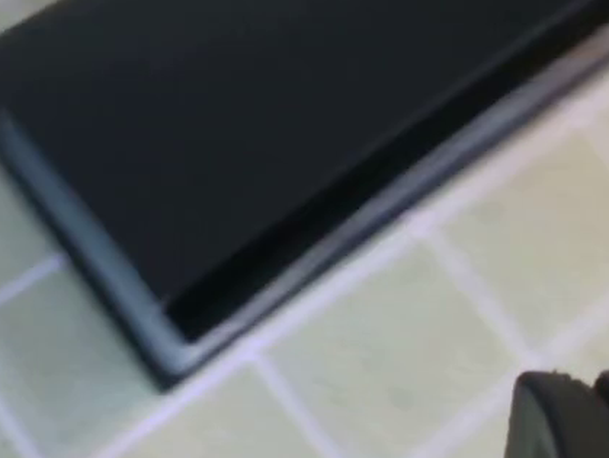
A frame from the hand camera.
### How far is the spot at pixel x=130, y=412 from me, looking through this camera (centimeters)? Tell me briefly.
17.4 centimeters or so.

### the spot at pixel x=194, y=397 further than 8 centimeters from cam
(Y/N)
Y

### Is the spot at pixel x=393, y=54 more distant from the camera than 8 centimeters? (Y/N)
Y

### Which of these two is further from the camera: the spot at pixel x=550, y=191, the spot at pixel x=163, y=445? Tell me briefly.
I think the spot at pixel x=550, y=191.

### Estimate the true distance between the spot at pixel x=393, y=26 and the spot at pixel x=550, y=191. Give it in centimeters. Tell me briefly.
Best guess: 6.3 centimeters.

### From where this photo was taken, how far away is the spot at pixel x=393, y=26 (centimeters)? Tell me briefly.
Estimated at 16.0 centimeters.

### How far off is the spot at pixel x=194, y=397 from the spot at pixel x=403, y=383 (centimeters)? Tell me briefly.
They're about 4.4 centimeters apart.

### What's the camera's distance to the spot at pixel x=403, y=383 (centimeters)? Tell me briefly.
Roughly 18.4 centimeters.

